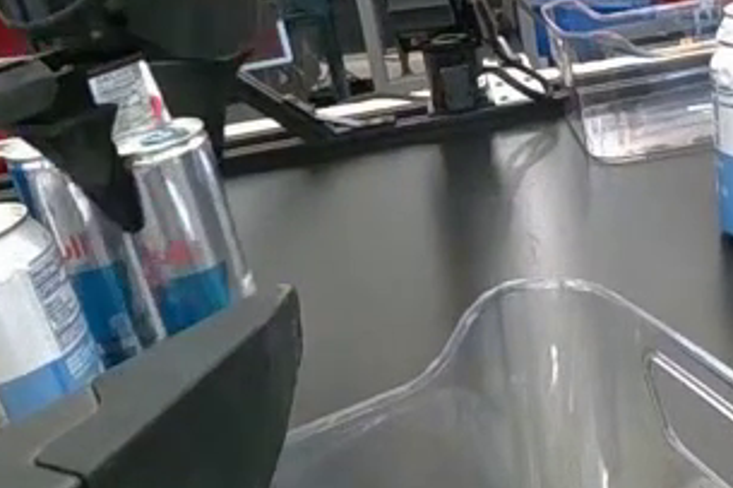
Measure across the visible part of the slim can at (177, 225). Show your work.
Physical size ≈ 5.0 cm
Opposite edges: (129, 240), (226, 210)
Apparent size = sqrt((226 - 129)^2 + (240 - 210)^2) = 102 px
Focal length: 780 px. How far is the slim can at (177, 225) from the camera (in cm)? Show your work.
Depth = focal length * physical size / apparent size = 780 * 5.0 / 102 = 38.2 cm
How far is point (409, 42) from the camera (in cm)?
74.1
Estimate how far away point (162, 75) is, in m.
0.422
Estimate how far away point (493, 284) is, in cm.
48.0
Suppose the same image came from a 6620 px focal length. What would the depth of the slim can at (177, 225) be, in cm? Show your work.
Depth = focal length * physical size / apparent size = 6620 * 5.0 / 102 = 324.5 cm
